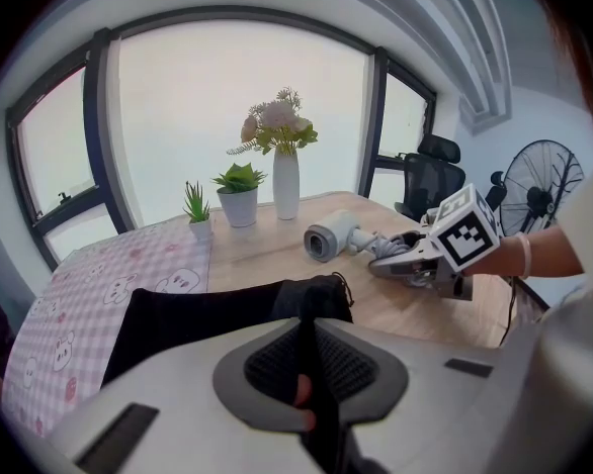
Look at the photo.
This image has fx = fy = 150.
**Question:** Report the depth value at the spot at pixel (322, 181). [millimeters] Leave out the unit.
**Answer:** 1082

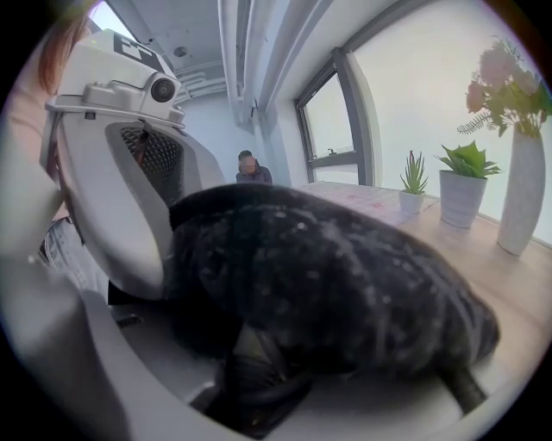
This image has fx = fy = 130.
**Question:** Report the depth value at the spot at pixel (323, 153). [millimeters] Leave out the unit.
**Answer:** 1413

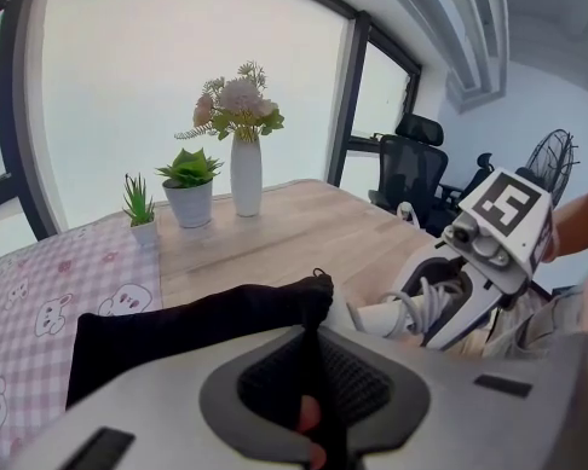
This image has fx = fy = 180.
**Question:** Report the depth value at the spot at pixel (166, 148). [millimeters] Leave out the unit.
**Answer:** 700

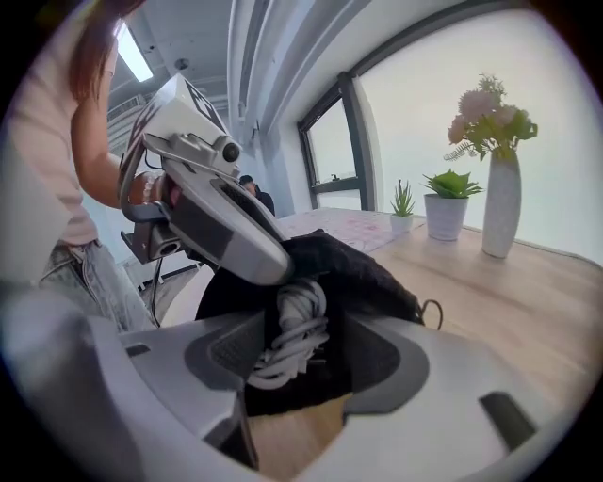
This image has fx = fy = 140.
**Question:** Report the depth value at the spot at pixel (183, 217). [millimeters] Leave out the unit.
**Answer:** 65

